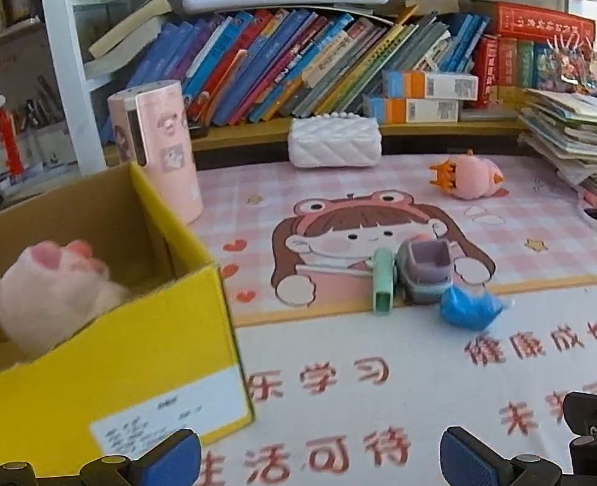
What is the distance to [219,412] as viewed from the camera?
248 millimetres

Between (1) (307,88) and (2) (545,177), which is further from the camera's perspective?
(1) (307,88)

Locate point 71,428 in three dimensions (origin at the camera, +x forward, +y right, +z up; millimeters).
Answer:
(196, -118, -89)

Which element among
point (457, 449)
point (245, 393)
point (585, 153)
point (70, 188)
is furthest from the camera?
point (585, 153)

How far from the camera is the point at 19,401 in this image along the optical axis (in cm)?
17.5

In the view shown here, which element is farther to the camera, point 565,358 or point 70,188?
point 70,188

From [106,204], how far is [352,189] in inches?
11.97

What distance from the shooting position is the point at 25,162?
81.7 cm

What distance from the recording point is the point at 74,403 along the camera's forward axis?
0.192m

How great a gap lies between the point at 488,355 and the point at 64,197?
361mm

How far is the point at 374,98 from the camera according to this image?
26.73 inches

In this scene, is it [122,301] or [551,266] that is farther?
[551,266]

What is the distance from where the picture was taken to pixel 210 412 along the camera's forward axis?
244 millimetres

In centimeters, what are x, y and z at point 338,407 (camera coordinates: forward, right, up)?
(27.3, 2.5, -10.4)

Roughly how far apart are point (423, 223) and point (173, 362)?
339mm

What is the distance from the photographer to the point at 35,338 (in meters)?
0.241

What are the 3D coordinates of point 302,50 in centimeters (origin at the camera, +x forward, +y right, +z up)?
(67.8, 0.3, 30.8)

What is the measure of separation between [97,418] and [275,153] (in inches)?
21.53

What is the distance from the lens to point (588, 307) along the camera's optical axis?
338 mm

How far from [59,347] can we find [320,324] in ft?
0.685

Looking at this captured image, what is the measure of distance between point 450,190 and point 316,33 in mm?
338

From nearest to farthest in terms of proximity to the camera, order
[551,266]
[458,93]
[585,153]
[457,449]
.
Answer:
[457,449], [551,266], [585,153], [458,93]

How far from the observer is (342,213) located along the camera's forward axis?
20.03 inches
